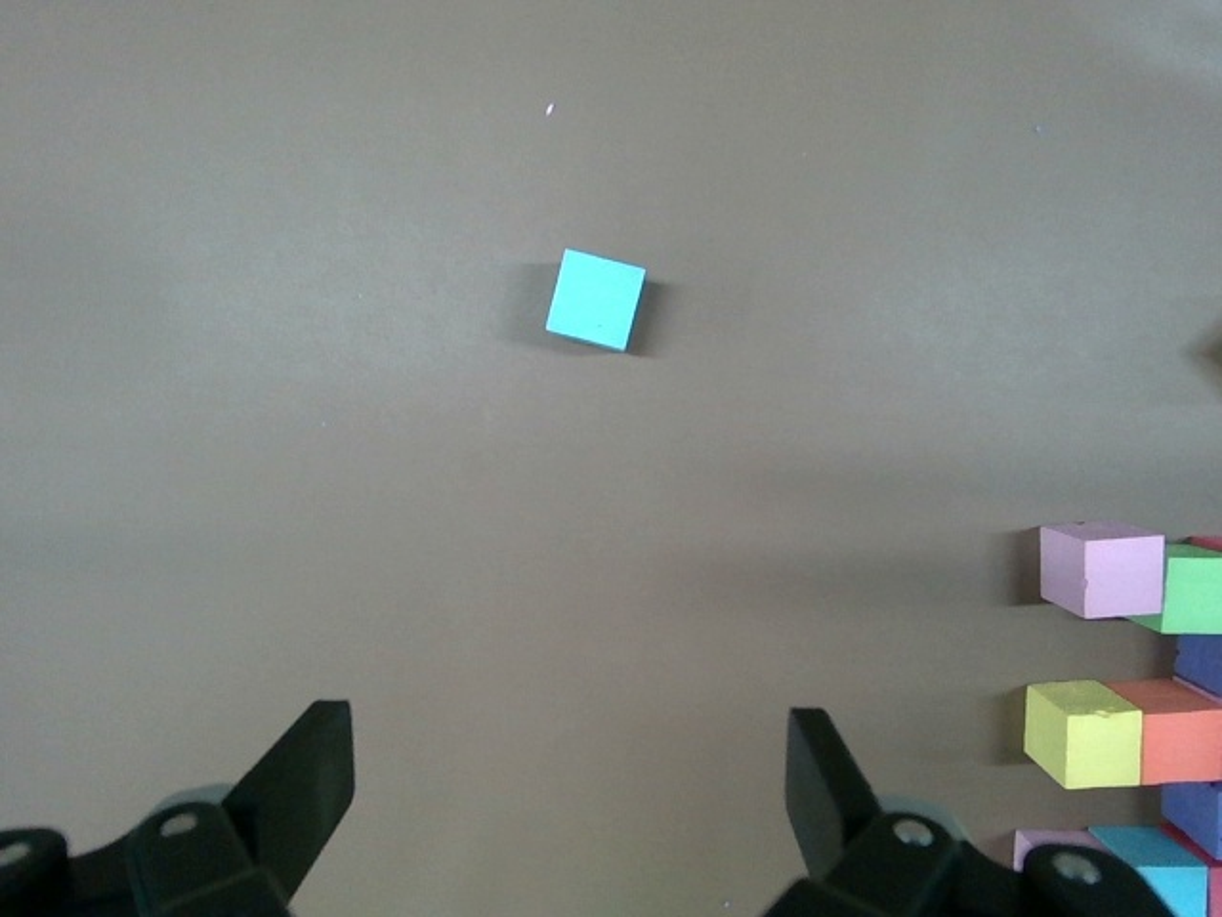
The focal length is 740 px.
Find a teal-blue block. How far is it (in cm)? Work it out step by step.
Location: (596, 297)
Edge pixels: (584, 341), (606, 258)
Apparent size = sqrt((606 - 584)**2 + (341 - 258)**2) = 86 px
Physical size ~ 6.1 cm
Depth = focal length * physical size / apparent size = 740 * 6.1 / 86 = 52.5 cm
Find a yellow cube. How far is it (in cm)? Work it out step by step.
Location: (1083, 730)
Edge pixels: (1082, 681), (1082, 788)
Apparent size = 788 - 681 = 107 px
Physical size ~ 8.5 cm
Depth = focal length * physical size / apparent size = 740 * 8.5 / 107 = 58.8 cm
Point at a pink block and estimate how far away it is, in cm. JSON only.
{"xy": [1100, 568], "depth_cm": 55.2}
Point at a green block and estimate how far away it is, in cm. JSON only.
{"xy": [1194, 568], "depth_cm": 55.2}
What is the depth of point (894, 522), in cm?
61.0
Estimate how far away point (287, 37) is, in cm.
56.3
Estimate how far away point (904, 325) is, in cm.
59.0
